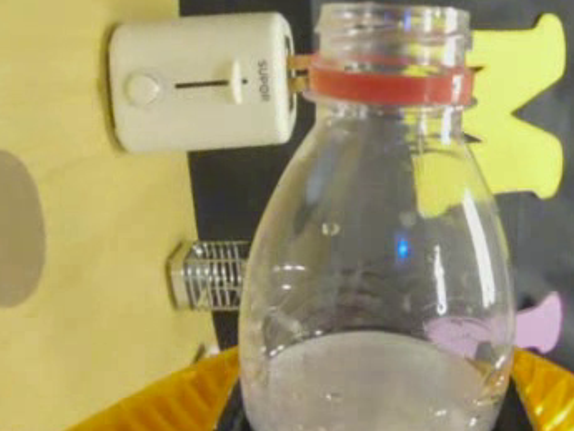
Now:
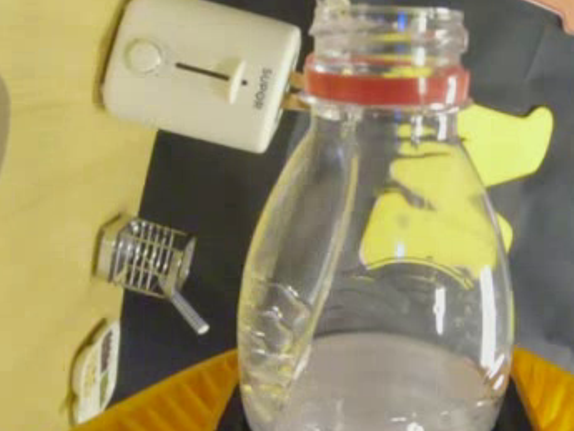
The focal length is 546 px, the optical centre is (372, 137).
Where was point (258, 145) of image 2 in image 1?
[281, 136]
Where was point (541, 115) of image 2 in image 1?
[548, 22]
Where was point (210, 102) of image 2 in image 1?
[221, 110]
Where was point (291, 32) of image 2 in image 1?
[274, 19]
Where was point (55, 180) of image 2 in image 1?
[107, 227]
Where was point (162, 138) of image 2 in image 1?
[192, 159]
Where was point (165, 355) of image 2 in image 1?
hidden
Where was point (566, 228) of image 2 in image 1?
out of view
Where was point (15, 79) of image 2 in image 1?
[27, 150]
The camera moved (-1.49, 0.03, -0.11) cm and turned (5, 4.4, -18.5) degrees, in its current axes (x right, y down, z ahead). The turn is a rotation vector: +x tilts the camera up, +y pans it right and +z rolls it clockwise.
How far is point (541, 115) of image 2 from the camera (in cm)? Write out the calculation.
Same point in image 1: (548, 22)
Lens distortion: too large to triangulate
Depth by eye ≈ 91.8 cm
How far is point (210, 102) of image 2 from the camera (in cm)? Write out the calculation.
Same point in image 1: (221, 110)
Lens distortion: too large to triangulate
Depth by eye ≈ 40.4 cm
